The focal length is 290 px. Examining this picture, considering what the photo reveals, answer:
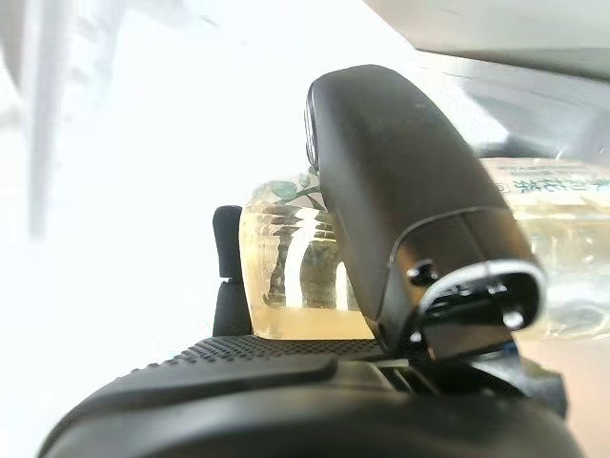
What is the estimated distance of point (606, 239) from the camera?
76 millimetres

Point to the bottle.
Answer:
[287, 277]

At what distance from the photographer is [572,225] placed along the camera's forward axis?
0.254 ft

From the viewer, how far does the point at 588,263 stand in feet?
0.252
